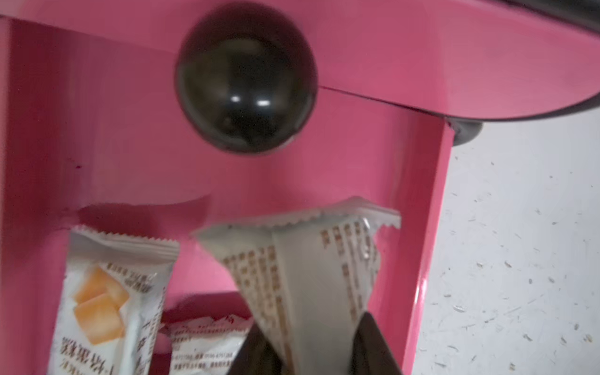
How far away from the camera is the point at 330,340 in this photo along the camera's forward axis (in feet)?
0.26

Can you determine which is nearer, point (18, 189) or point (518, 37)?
point (518, 37)

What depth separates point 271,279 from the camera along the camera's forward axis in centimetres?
7.9

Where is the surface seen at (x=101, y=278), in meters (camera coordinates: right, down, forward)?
(-0.081, 0.034, 0.139)

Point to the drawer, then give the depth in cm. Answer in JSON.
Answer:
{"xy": [24, 160], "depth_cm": 12.3}

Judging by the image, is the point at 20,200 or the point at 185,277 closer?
the point at 20,200

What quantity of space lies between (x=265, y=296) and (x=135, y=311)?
0.08 metres

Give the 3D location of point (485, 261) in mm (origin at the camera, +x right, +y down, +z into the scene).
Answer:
(145, 53, 247)

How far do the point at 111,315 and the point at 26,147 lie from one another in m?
0.07

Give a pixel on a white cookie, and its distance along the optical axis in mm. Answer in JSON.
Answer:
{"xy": [301, 274], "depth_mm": 79}

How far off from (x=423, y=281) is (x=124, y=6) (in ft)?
0.47

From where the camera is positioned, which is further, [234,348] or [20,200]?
[234,348]

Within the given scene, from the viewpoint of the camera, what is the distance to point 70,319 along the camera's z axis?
145 millimetres

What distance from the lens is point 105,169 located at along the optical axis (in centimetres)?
14.6

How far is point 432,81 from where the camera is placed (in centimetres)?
8.3

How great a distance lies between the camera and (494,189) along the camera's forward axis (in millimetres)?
251

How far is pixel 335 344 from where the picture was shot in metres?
0.08

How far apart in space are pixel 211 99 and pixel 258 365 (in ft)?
0.18

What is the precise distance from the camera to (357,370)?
80 millimetres
